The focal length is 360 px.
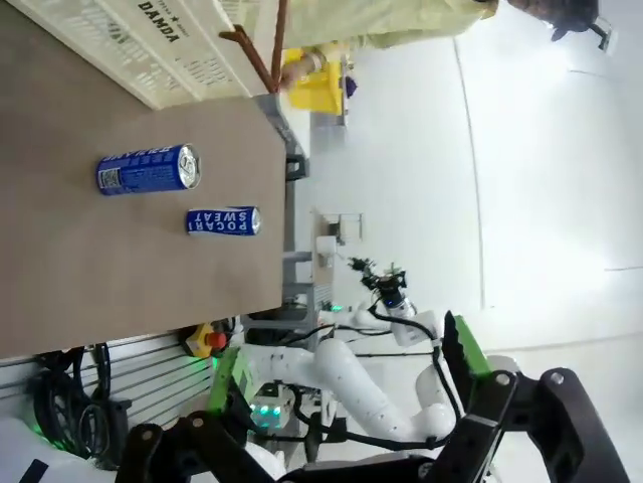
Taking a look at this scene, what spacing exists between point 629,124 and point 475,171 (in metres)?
2.79

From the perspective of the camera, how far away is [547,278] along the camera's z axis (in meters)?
4.17

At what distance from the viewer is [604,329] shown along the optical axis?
3.75 meters

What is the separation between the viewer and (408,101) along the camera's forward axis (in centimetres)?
488.3

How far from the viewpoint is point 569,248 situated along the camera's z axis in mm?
4115

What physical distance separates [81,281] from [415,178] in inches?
190.08

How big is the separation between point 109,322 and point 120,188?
0.17m

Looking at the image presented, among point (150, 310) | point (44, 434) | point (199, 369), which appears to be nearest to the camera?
point (44, 434)

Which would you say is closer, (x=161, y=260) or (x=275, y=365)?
(x=161, y=260)

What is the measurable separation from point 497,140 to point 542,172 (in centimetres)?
76.7

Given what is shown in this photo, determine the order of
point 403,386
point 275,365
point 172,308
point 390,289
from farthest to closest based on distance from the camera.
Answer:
point 403,386, point 390,289, point 275,365, point 172,308

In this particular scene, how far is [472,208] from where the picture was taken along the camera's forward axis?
4581mm

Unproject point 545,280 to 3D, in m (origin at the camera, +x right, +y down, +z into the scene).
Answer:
(2.842, 0.298, 4.177)

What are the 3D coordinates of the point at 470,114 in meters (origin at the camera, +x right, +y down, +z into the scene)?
(2.030, -2.038, 4.635)

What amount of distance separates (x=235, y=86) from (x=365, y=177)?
4702 millimetres

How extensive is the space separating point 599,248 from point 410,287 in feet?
8.96

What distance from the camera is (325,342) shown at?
0.99 meters

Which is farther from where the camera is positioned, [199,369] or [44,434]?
[199,369]

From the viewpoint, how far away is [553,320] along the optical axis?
13.268 ft

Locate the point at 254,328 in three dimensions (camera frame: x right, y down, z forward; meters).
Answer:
(-0.675, 0.651, 3.238)

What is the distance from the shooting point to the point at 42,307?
0.978ft

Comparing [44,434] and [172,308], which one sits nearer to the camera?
[44,434]

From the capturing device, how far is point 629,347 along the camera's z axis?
11.708 feet
